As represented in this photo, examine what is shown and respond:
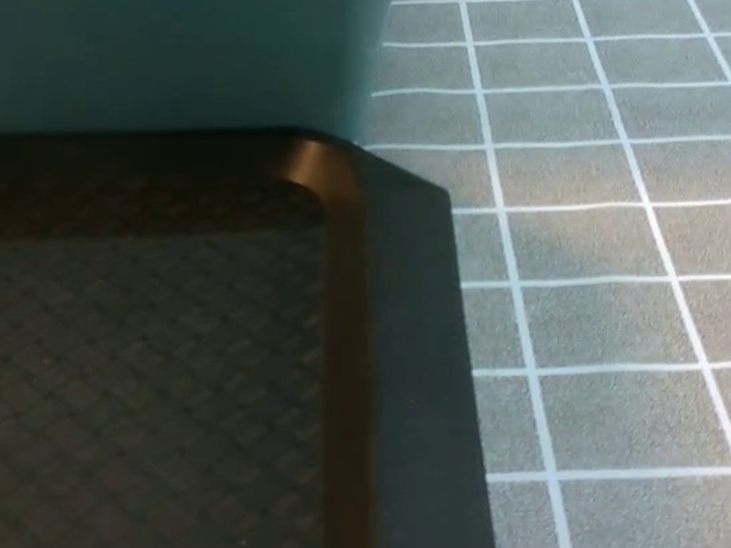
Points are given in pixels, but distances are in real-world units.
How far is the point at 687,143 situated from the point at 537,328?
112 millimetres

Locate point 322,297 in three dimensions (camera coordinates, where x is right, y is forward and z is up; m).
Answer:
(-0.013, 0.356, -0.007)

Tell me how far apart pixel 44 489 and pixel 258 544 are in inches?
2.28

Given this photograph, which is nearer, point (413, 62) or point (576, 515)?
point (576, 515)

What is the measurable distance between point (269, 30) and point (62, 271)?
0.318 ft

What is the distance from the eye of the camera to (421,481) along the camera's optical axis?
0.267 metres

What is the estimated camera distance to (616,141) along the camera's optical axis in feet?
1.377

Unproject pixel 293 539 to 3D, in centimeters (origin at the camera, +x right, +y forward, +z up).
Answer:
(-1.7, 28.7, -6.3)

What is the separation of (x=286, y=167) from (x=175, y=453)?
12.1cm

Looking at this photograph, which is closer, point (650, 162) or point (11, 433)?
point (11, 433)

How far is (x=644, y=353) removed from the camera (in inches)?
13.17

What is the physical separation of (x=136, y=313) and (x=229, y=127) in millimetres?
87

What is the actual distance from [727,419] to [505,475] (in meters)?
0.062

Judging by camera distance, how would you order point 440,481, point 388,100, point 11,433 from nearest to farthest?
point 440,481 → point 11,433 → point 388,100

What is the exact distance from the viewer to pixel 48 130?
41.7 centimetres

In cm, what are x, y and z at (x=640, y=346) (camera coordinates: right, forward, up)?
(7.7, 33.7, -2.0)

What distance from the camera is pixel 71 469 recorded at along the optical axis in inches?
12.12

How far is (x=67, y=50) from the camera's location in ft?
1.251

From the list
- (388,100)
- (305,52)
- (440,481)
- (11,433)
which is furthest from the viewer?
(388,100)

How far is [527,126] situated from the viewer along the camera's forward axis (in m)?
0.430

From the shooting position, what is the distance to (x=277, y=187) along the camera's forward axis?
1.298ft

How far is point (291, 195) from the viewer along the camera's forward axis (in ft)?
1.288

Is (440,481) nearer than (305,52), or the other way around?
(440,481)
